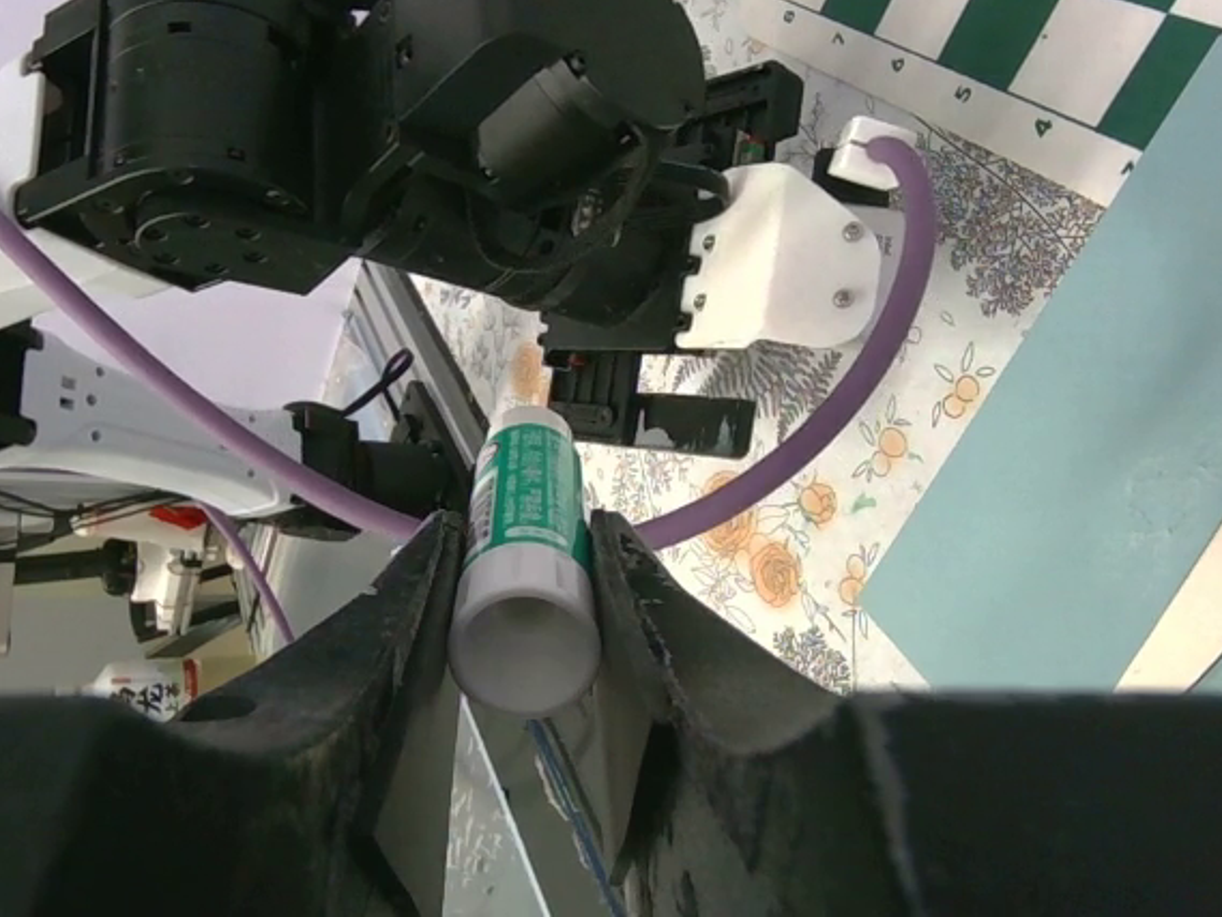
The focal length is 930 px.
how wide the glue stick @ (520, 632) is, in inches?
~0.6 in
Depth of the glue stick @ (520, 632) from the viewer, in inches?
~4.5 in
